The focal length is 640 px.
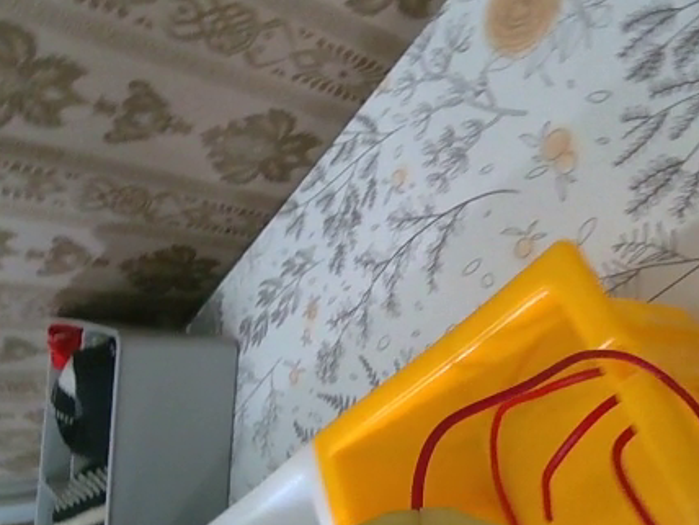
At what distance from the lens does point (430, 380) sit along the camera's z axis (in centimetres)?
18.4

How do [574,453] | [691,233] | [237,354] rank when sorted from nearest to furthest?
[691,233]
[574,453]
[237,354]

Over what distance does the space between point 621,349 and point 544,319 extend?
2.5 cm

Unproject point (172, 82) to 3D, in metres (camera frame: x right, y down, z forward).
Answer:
(-0.089, -0.091, 0.339)

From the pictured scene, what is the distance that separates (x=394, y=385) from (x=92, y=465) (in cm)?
30.4

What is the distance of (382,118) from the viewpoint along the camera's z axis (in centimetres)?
34.0

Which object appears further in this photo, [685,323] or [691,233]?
[691,233]

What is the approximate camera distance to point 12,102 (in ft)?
1.075

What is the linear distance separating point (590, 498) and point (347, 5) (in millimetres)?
251

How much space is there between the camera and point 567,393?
0.754 ft

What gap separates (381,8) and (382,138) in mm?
64

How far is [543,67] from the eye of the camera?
0.852ft

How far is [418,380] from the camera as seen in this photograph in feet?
0.613

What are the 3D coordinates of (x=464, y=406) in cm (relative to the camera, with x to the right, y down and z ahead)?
(3.8, 4.7, 20.5)

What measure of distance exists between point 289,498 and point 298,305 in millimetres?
161

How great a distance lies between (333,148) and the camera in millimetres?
373

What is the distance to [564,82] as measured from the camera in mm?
250

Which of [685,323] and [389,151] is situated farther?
[389,151]

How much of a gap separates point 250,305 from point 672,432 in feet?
1.090

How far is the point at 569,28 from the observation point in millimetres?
251

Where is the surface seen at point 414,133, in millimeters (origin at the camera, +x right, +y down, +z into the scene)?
(33, -64, 319)

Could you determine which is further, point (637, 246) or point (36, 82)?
point (36, 82)

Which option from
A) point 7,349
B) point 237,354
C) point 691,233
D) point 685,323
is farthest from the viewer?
point 7,349
